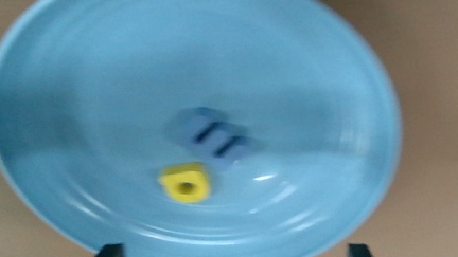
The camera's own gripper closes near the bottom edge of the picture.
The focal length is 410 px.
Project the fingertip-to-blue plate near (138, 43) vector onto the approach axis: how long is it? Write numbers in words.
thirty-four millimetres
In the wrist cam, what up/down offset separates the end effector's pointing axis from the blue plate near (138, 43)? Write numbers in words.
up by eighty-six millimetres
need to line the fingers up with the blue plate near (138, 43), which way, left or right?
left
